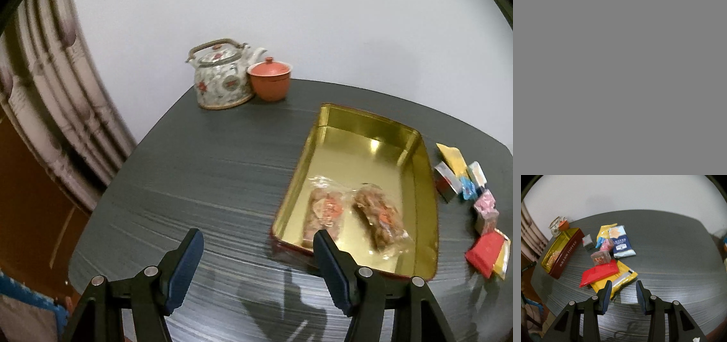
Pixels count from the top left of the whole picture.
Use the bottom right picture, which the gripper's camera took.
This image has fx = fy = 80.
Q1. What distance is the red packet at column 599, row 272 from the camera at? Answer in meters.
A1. 0.181 m.

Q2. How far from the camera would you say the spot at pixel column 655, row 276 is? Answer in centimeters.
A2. 18.2 cm.

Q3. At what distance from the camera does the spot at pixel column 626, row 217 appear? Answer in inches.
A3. 13.6 in.

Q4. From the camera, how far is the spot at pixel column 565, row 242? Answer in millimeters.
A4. 341 mm.

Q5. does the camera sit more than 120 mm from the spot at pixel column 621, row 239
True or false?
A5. True.

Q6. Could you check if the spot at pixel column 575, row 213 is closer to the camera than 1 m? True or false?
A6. True.

